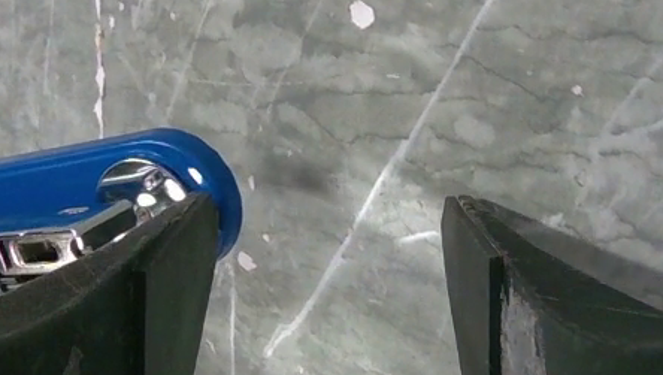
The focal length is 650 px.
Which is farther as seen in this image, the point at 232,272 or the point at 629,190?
the point at 232,272

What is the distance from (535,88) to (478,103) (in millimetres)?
14

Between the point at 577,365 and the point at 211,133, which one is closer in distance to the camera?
the point at 577,365

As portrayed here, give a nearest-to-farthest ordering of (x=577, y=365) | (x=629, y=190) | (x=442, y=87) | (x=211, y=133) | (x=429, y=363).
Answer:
(x=577, y=365) → (x=629, y=190) → (x=442, y=87) → (x=429, y=363) → (x=211, y=133)

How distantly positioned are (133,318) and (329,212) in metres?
0.090

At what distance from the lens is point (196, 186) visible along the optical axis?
0.495 ft

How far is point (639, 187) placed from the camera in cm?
12.3

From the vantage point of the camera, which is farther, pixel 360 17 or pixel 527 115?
pixel 360 17

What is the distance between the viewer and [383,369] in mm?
186

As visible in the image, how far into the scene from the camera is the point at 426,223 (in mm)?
160

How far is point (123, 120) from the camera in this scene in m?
0.240

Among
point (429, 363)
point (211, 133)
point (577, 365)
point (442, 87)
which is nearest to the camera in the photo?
point (577, 365)

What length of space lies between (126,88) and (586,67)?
0.165 meters

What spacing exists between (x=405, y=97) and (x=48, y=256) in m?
0.087

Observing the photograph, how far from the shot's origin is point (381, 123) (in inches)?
6.31

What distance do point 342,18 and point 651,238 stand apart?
0.086 m

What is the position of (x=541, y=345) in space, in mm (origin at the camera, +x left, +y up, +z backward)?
(-24, -18, -73)

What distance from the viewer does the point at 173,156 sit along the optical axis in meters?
0.149

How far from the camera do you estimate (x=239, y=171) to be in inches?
7.98

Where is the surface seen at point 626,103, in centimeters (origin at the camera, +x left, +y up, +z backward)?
(-5.6, 1.6, -12.0)

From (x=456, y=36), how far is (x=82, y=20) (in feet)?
0.518

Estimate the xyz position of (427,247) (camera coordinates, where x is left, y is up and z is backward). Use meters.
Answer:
(-0.024, -0.014, -0.162)

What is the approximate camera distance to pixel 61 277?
98 mm
